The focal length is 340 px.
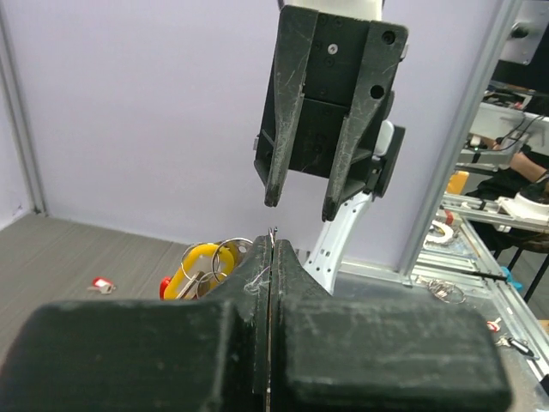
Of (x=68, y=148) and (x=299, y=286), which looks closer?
(x=299, y=286)

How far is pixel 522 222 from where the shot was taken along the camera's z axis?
1.165m

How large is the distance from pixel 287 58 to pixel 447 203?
1.201 metres

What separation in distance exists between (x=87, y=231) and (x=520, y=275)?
2.130m

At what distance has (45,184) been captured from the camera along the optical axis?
90.5 centimetres

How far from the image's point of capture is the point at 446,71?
656 millimetres

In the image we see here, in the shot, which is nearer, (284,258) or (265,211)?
(284,258)

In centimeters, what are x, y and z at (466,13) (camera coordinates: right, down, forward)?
(35.2, -35.7, 60.9)

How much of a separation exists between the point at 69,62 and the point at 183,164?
0.333 meters

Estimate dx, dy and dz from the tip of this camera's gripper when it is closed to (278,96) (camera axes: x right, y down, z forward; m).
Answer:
(0.004, -0.079, 0.039)

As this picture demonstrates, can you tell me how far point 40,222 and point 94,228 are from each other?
139 mm

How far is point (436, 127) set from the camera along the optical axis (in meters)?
0.706

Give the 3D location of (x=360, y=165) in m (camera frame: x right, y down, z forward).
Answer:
(0.057, -0.028, 0.222)

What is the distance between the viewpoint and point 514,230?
4.212ft

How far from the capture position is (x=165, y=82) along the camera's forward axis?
739 millimetres

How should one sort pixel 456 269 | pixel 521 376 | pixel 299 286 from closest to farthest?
pixel 299 286 < pixel 521 376 < pixel 456 269

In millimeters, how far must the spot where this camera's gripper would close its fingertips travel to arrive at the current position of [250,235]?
747

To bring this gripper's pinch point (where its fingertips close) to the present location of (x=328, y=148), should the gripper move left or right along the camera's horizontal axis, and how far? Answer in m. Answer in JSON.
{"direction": "right", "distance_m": 0.039}

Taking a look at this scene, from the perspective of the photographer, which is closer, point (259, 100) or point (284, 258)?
point (284, 258)

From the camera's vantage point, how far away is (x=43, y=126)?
0.828 meters

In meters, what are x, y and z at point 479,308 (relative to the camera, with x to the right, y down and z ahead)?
(0.482, 0.238, 0.784)

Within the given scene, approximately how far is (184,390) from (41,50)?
951mm

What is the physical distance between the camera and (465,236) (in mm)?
1074

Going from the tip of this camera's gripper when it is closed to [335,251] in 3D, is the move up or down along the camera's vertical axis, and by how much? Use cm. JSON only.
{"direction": "down", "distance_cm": 5.5}

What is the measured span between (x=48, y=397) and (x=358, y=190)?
0.208m

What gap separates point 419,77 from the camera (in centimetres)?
66.7

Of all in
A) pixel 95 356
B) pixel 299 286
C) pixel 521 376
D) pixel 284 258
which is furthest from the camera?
pixel 521 376
